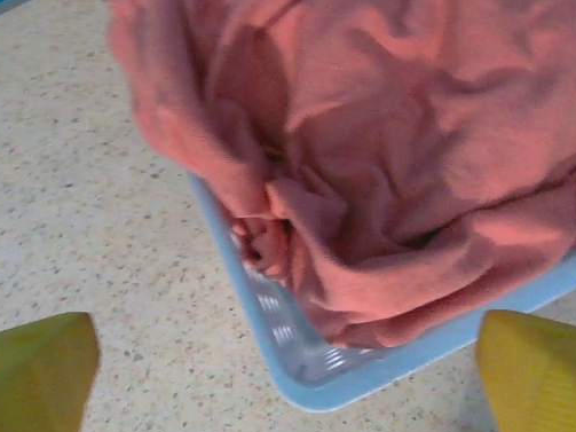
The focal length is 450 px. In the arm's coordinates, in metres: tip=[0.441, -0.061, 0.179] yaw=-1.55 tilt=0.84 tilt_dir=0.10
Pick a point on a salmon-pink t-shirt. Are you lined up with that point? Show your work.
Salmon-pink t-shirt: at (404, 118)
Where the gripper would land if lowered straight down: (308, 341)
Error right in the picture ≈ 0.040 m
Error up in the picture ≈ 0.074 m
Picture right, in the arm's axes = (cos(yaw), sin(yaw)) = (cos(-1.55), sin(-1.55)) = (0.021, -1.000)
Picture up, in the arm's axes = (-sin(yaw), cos(yaw)) = (1.000, 0.021)
Move = error right × picture right + error up × picture up = 0.040 × (0.021, -1.000) + 0.074 × (1.000, 0.021) = (0.075, -0.038) m
Goal = tip + move = (0.441, -0.061) + (0.075, -0.038) = (0.516, -0.099) m
Length of the move = √(0.075² + (-0.038)²) = 0.084 m
Lined up (within 0.02 m)? 0.084 ≥ 0.02, so no
